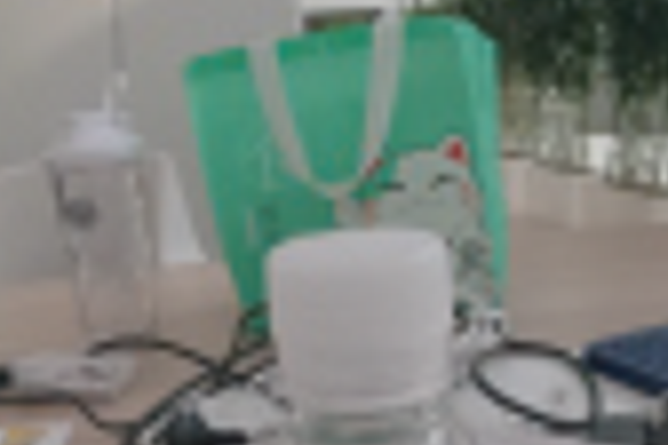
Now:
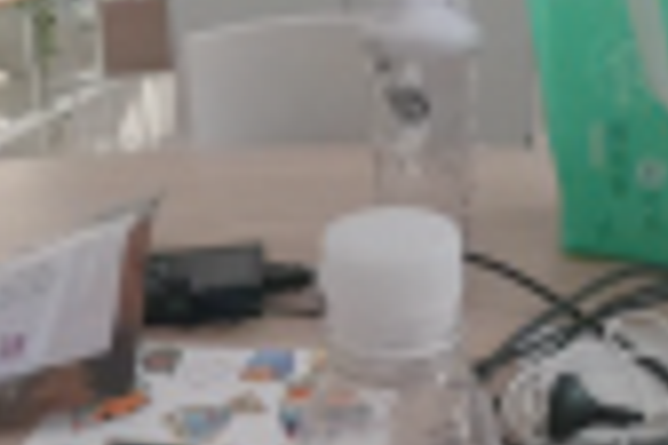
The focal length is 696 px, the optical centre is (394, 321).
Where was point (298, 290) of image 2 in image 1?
[3, 384]
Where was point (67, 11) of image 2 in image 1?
out of view
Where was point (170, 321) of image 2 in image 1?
out of view
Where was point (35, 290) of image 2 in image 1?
out of view
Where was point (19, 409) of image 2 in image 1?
out of view
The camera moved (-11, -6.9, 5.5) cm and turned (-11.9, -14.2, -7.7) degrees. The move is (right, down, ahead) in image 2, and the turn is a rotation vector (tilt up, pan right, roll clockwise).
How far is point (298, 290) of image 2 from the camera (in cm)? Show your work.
Same point in image 1: (3, 384)
Lens distortion: too large to triangulate
Depth by eye ≈ 50.1 cm
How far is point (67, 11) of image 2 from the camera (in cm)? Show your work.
Same point in image 1: out of view, so can't triangulate
Depth by eye ≈ 275.0 cm
